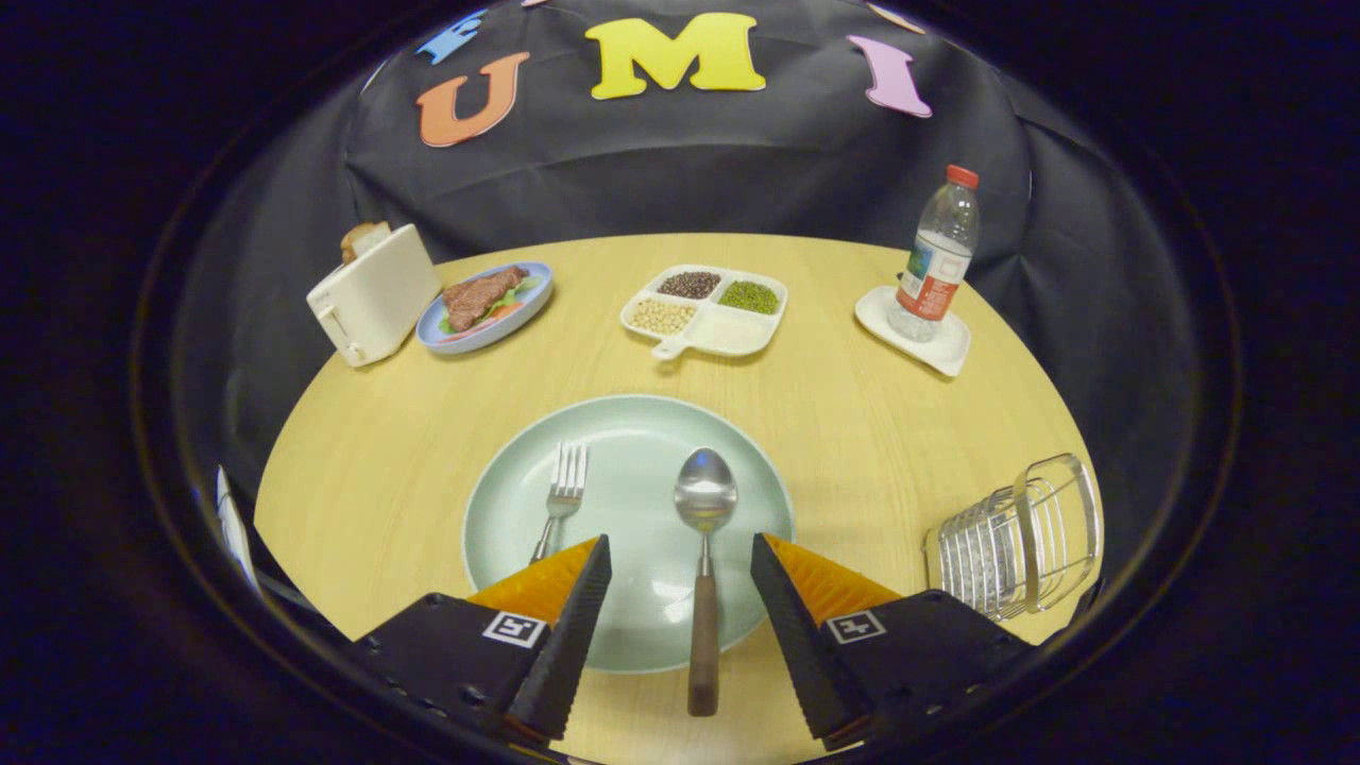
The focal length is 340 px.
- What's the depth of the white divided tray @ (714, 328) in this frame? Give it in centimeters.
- 32.7 cm
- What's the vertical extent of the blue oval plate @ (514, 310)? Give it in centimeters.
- 3.3 cm
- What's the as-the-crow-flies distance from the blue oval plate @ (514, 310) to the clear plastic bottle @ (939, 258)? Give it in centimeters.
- 45.1 cm
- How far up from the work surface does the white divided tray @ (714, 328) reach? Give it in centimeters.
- 1.9 cm
